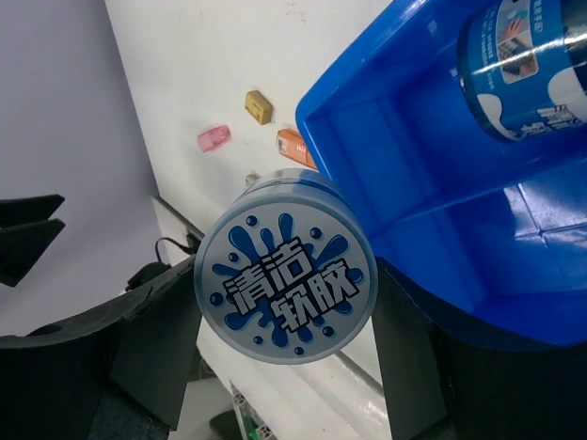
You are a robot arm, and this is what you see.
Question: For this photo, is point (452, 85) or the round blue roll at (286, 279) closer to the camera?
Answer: round blue roll at (286, 279)

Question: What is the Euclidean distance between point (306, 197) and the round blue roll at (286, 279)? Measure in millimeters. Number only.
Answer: 29

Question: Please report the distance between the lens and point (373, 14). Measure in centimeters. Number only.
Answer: 25

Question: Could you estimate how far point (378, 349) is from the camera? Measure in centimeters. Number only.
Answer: 12

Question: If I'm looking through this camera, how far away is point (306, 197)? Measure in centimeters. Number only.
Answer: 12

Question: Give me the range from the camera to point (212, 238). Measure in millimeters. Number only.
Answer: 123

